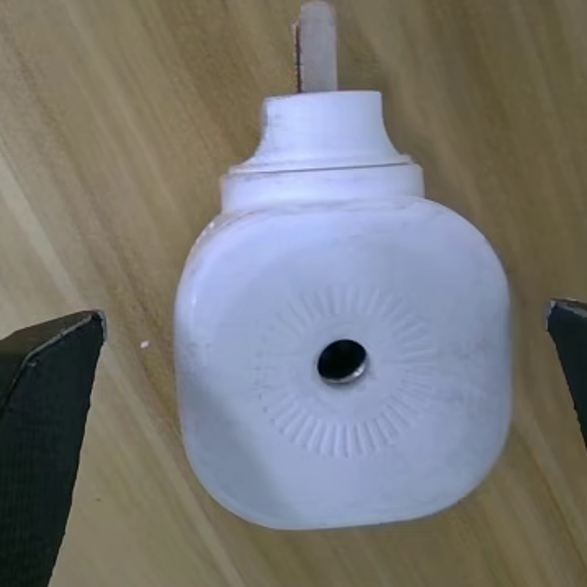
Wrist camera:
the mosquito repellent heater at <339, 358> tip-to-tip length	8.8 cm.
